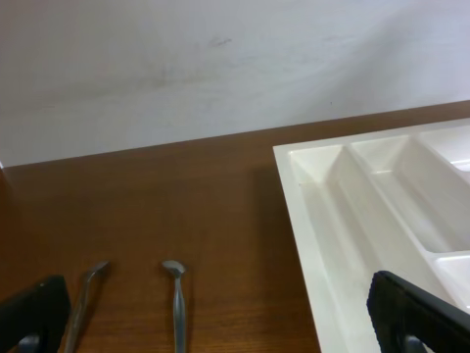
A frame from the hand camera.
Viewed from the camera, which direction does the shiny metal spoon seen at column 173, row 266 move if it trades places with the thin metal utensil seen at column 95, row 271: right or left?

left

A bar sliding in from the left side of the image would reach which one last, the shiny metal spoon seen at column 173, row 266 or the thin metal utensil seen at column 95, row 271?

the shiny metal spoon

